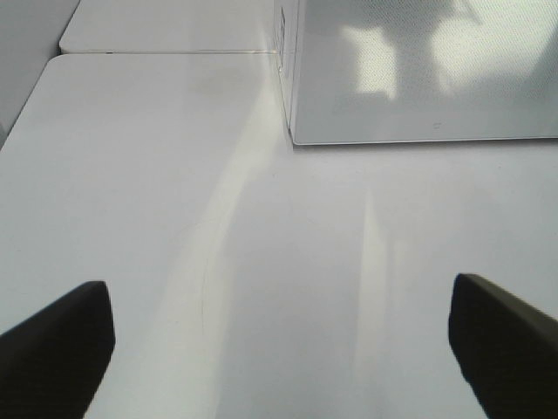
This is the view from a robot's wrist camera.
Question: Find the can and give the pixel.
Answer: Not in view

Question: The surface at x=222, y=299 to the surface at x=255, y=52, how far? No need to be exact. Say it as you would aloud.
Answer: Forty-four centimetres

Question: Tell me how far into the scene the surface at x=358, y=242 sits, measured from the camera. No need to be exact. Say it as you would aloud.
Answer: Forty-five centimetres

